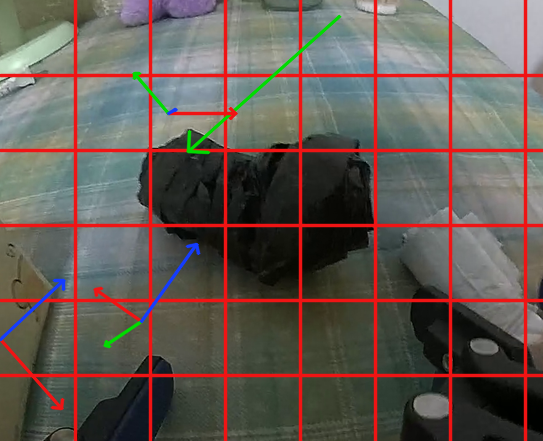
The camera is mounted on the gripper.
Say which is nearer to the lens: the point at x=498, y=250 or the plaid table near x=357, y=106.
The point at x=498, y=250, by the look of it.
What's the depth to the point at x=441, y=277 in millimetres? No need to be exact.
The depth is 122 mm.
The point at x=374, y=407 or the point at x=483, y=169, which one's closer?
The point at x=374, y=407 is the nearer one.
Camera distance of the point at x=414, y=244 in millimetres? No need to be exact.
I'd say 132 mm.
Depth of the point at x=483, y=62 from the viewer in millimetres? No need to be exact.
Approximately 304 mm.
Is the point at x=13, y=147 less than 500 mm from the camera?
Yep
